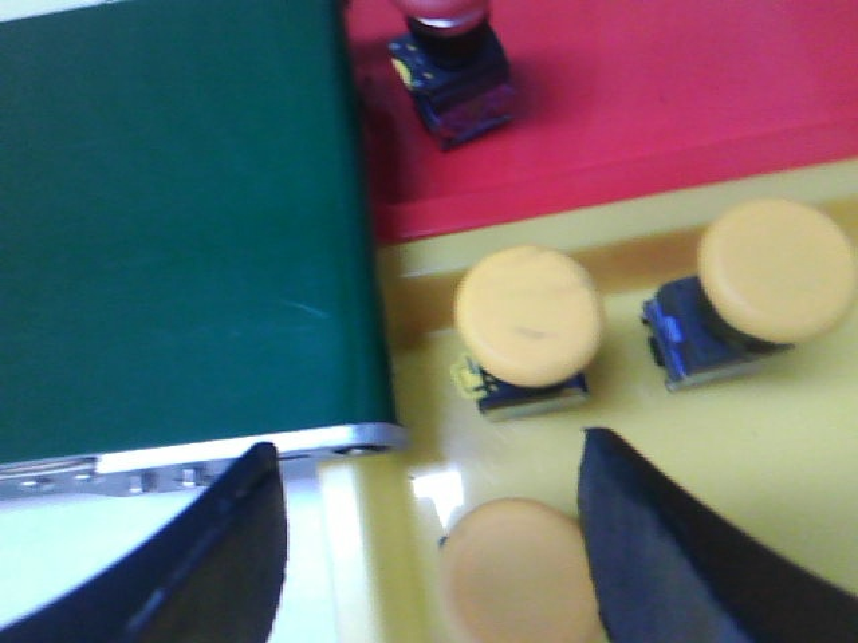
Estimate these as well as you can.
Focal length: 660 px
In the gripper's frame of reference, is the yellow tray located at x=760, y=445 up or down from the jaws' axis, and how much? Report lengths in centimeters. 5.3 cm down
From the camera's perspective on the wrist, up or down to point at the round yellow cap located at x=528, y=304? up
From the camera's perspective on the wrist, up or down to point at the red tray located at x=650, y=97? up
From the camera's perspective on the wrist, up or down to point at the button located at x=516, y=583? down
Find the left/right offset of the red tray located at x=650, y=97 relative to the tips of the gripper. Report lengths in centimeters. 8.9 cm to the right
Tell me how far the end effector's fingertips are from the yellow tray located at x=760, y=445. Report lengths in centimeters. roughly 15.8 cm
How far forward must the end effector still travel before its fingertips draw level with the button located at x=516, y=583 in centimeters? roughly 2.1 cm
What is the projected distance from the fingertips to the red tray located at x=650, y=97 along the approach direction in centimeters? roughly 19.2 cm
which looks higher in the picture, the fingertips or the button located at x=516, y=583 the fingertips
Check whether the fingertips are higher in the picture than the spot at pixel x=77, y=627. yes
